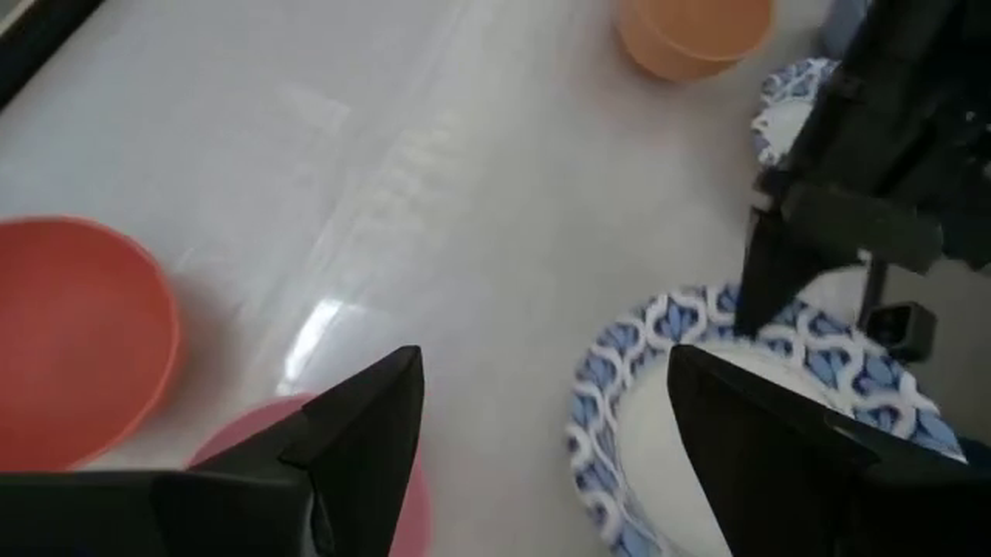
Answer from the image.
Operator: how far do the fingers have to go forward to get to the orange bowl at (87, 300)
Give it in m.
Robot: 0.217
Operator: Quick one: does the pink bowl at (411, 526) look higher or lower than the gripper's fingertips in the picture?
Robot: lower
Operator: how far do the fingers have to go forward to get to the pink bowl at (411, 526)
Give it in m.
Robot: 0.147
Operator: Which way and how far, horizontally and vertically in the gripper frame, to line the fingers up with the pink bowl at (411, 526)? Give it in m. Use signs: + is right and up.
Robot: [-0.067, -0.197]
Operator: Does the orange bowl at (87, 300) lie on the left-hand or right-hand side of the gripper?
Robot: left
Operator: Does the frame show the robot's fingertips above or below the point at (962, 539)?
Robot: above
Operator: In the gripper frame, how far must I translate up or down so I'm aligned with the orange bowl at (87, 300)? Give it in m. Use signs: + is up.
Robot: -0.071
